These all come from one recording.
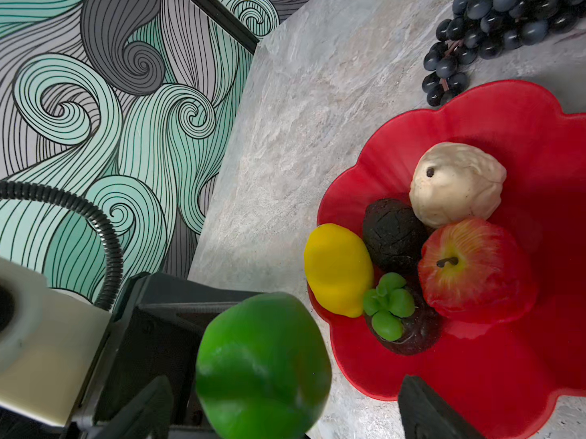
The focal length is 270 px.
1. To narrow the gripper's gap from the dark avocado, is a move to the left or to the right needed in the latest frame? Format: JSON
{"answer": "right"}
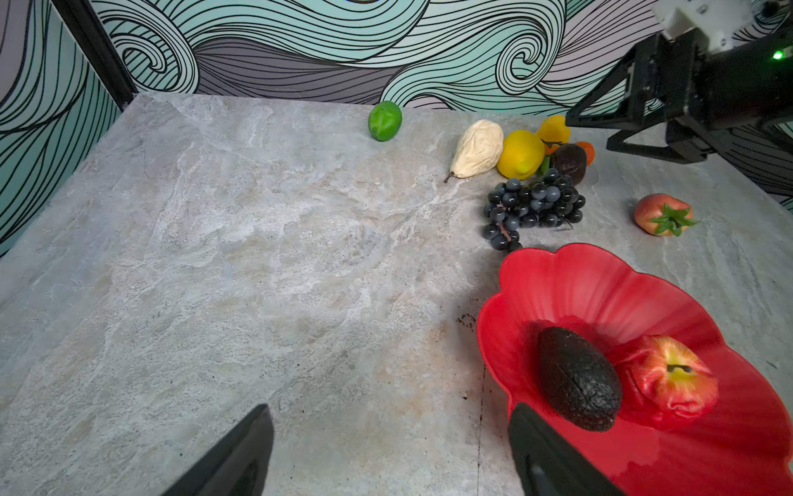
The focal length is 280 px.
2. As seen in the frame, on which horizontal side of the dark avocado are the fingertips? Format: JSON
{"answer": "left"}
